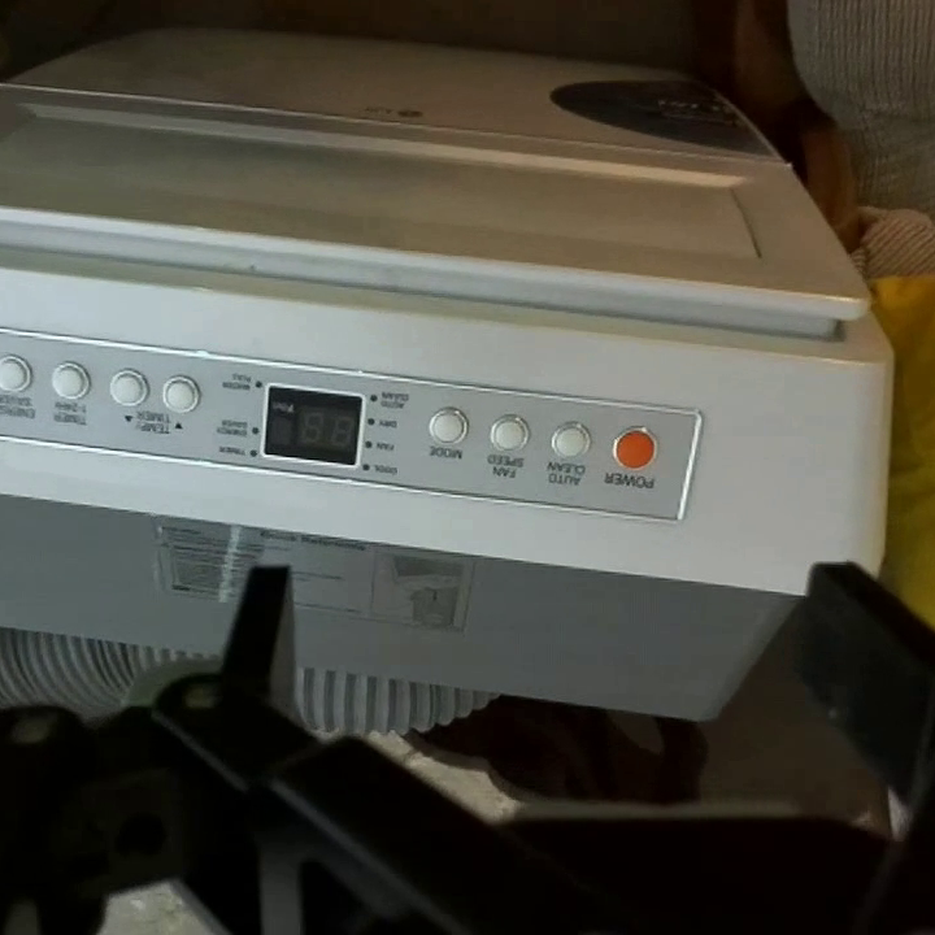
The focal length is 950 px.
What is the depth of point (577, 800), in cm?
101.4
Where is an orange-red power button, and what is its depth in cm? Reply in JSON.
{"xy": [635, 448], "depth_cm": 39.3}
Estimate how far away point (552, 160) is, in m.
0.483
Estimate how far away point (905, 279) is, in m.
0.527
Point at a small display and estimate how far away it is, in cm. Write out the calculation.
Pixel: (313, 425)
Opposite edges: (265, 421), (359, 430)
Span in pixels = √((359 - 265)² + (430 - 421)²) = 94 px
Real span ≈ 4.0 cm
Distance = focal length · real span / span in pixels = 950 · 4.0 / 94 = 40.4 cm
